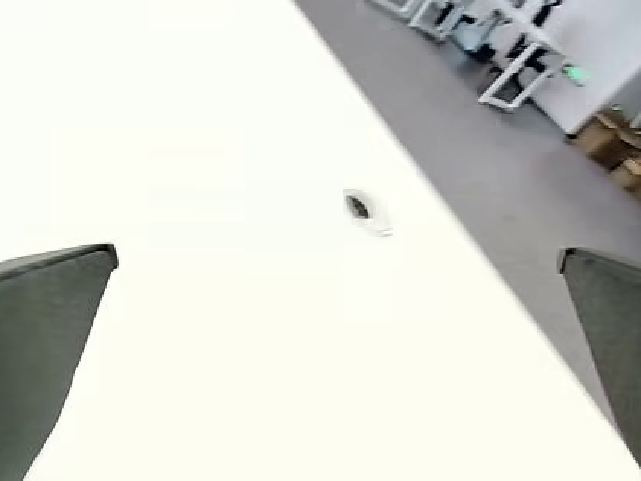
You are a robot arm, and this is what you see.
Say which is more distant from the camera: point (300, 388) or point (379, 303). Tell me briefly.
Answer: The farther one is point (379, 303).
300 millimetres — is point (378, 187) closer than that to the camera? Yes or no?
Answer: No
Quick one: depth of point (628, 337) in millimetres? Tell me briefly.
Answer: Depth: 76 millimetres.
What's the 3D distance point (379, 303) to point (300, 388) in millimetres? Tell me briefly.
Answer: Estimated: 111 millimetres.
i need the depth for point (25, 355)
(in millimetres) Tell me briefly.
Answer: Roughly 72 millimetres.
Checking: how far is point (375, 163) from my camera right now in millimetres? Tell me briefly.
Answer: It's about 512 millimetres away.
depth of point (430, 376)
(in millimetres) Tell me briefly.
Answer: 336 millimetres, roughly.
